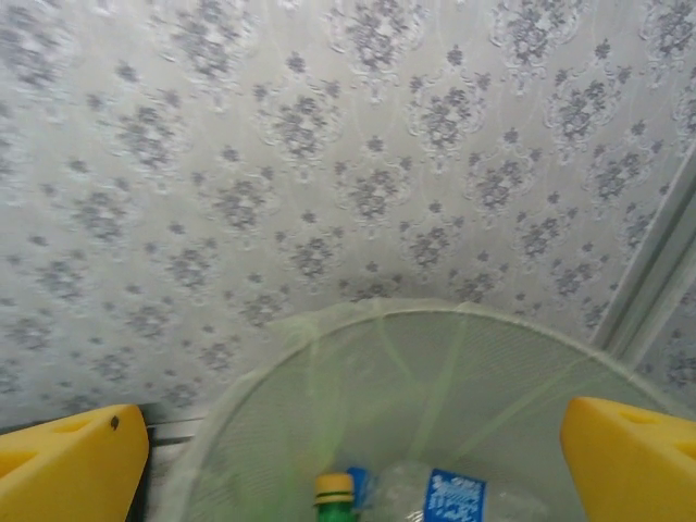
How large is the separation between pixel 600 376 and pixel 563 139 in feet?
0.698

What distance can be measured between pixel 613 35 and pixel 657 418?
0.340 m

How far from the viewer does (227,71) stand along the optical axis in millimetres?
297

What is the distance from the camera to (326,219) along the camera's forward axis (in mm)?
385

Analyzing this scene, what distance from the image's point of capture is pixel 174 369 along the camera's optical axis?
1.582 ft

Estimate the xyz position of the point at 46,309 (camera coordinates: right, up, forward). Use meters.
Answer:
(-0.293, -0.046, 0.406)

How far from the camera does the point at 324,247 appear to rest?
15.89 inches

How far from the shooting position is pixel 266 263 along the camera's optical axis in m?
0.407

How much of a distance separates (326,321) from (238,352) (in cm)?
25.6

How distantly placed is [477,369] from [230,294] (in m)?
0.248

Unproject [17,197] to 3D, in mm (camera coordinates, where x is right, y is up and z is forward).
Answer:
(-263, 51, 333)

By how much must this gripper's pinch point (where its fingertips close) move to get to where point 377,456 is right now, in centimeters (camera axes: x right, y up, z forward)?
(2.3, -12.7, 25.9)

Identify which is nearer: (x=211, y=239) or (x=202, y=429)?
(x=202, y=429)

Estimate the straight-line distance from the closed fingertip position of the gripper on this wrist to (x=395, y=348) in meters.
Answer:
0.199

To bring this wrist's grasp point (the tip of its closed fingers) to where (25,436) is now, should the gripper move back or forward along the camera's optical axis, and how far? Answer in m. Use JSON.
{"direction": "back", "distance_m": 0.018}

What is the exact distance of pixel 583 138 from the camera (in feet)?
1.201

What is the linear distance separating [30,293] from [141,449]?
0.390 metres

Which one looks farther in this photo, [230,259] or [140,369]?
[140,369]

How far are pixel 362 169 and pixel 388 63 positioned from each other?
0.085 metres

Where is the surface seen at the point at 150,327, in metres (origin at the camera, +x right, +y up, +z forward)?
(-0.207, -0.069, 0.439)

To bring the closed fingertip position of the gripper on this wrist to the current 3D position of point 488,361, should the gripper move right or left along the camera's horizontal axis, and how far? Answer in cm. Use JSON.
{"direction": "right", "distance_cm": 9.5}

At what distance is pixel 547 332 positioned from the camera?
0.263m

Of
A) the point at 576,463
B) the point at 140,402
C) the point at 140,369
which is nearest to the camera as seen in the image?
the point at 576,463

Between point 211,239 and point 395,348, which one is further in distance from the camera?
point 211,239

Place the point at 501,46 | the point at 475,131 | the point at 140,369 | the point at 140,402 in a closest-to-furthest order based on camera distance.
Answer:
1. the point at 501,46
2. the point at 475,131
3. the point at 140,369
4. the point at 140,402

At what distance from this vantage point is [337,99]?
319 millimetres

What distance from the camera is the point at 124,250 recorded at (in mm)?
377
